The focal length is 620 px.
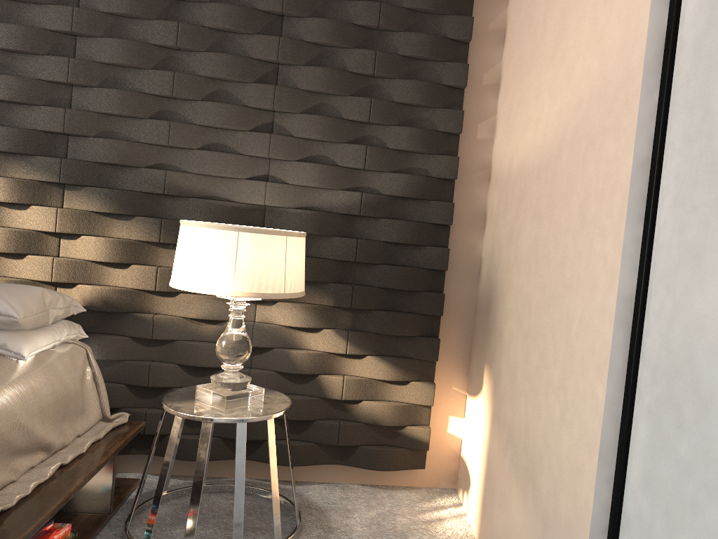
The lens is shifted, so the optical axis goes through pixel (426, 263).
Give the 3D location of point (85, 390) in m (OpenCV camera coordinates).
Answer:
(-1.30, 0.48, 2.35)

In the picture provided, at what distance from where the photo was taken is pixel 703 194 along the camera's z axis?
1.13 meters

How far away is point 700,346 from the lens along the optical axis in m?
1.09

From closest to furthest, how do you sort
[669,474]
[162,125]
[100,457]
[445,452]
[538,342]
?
[669,474] < [538,342] < [100,457] < [162,125] < [445,452]

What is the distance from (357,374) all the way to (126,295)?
1005mm

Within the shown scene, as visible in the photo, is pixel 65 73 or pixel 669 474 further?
pixel 65 73

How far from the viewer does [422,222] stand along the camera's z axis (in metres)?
2.69

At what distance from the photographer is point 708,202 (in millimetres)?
1112

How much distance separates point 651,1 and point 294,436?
2.16 m

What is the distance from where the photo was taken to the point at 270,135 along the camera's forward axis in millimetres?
2557

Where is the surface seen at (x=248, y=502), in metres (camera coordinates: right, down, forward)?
(-0.72, 0.96, 2.48)

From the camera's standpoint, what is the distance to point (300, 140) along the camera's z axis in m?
2.60

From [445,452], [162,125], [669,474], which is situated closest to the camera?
[669,474]

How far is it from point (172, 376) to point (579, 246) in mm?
1833

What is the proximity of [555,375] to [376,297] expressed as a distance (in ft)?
3.82

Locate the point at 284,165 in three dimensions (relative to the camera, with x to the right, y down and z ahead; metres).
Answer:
(-0.60, -0.41, 2.60)

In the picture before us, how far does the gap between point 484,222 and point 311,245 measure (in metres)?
0.77

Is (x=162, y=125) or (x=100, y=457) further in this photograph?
(x=162, y=125)

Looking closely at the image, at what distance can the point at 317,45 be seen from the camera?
259 centimetres

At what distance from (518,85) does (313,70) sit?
2.80 ft

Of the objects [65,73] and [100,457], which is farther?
[65,73]

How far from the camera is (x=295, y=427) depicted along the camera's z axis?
2671 mm

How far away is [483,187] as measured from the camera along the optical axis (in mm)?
2779
